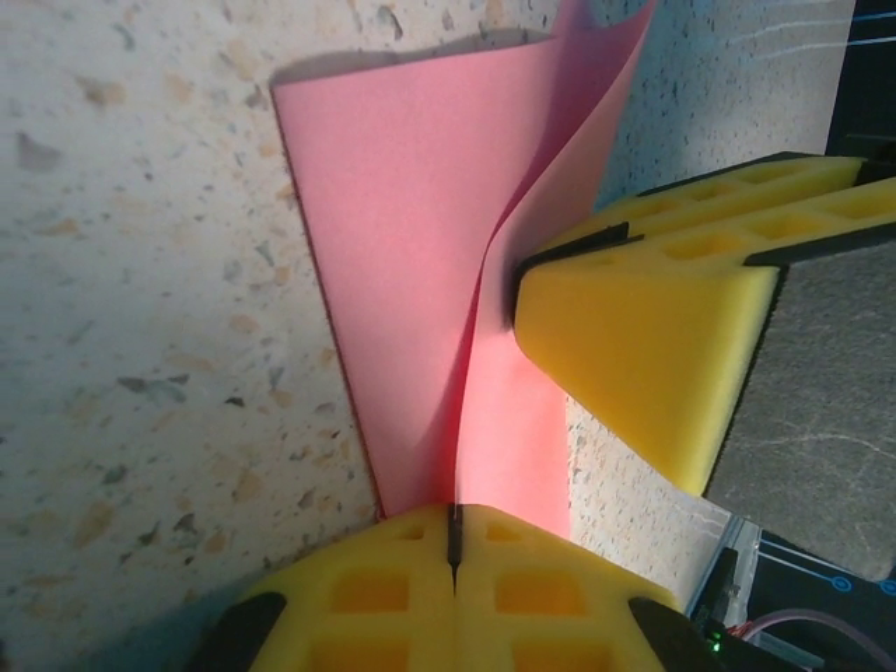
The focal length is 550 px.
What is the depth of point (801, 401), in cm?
7.1
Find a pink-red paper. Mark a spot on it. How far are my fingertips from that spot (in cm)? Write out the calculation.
Where the fingertips would meet: at (455, 535), depth ≈ 9.3 cm
Pink-red paper: at (440, 167), depth ≈ 7.8 cm
Forward = object depth − fingertip depth = 7.8 − 9.3 = -1.5 cm
Right of the fingertips ≈ -0.2 cm
Down from the fingertips ≈ -5.8 cm
Total distance = √(forward² + right² + down²) = √((-1.5)² + (-0.2)² + (-5.8)²) = 6.0 cm
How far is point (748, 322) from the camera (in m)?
0.068
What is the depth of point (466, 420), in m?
0.096
